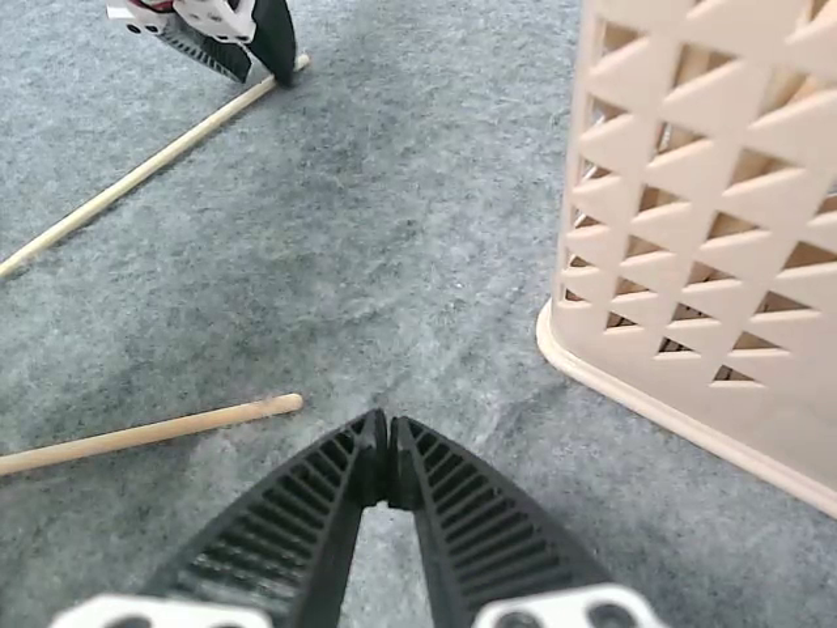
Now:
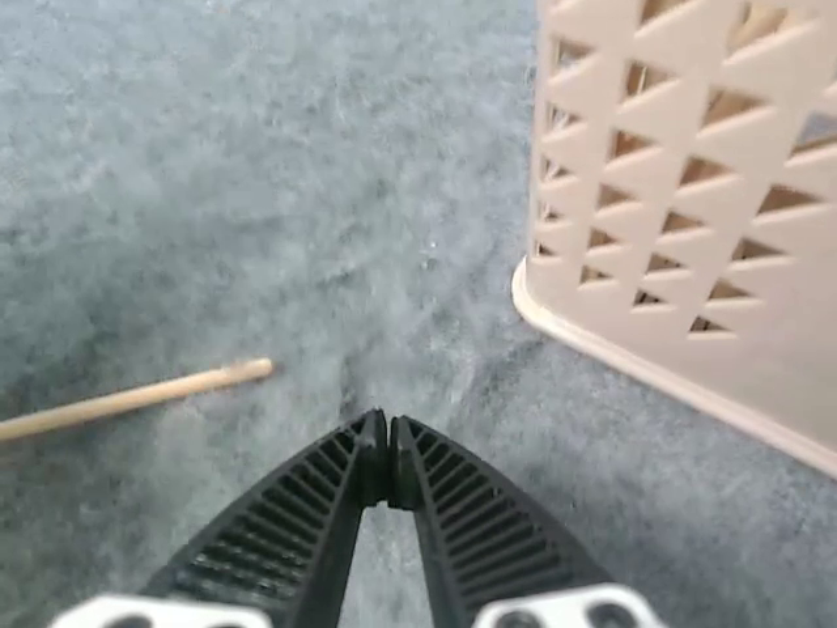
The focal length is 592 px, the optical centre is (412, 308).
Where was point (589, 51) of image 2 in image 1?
[621, 112]
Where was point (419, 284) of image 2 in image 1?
[445, 324]
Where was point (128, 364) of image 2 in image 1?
[162, 397]
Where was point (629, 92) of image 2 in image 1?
[658, 150]
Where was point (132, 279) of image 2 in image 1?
[168, 312]
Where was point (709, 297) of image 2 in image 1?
[733, 347]
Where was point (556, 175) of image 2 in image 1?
[583, 225]
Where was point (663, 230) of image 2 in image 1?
[689, 282]
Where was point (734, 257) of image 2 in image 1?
[759, 309]
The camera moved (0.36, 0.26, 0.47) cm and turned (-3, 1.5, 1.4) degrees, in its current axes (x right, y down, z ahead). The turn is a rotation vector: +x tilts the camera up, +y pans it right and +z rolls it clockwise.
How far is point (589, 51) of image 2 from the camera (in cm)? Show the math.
Match in image 1: (621, 112)
Lens distortion: small
Without the rotation = (621, 112) rotated by (3, -1.5, -1.4) degrees = (602, 74)
Shift in y = 74 - 51 = 23 px
Pixels from centre = 74 - 308 = -234 px
Depth = (focal length * move down - pixels from centre * move ahead) / shift = (592 * 0.26 - (-234) * 0.47) / 23 = (153.92 - (-109.98)) / 23 = 263.9 / 23 = 11.5 cm
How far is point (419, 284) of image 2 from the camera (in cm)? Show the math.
Match in image 1: (445, 324)
Lens distortion: small
Without the rotation = (445, 324) rotated by (3, -1.5, -1.4) degrees = (429, 292)
Shift in x = 429 - 419 = 10 px
Pixels from centre = 429 - 412 = 17 px
Depth = (focal length * move right - pixels from centre * move ahead) / shift = (592 * 0.36 - 17 * 0.47) / 10 = (213.12 - 7.99) / 10 = 205.13 / 10 = 20.5 cm
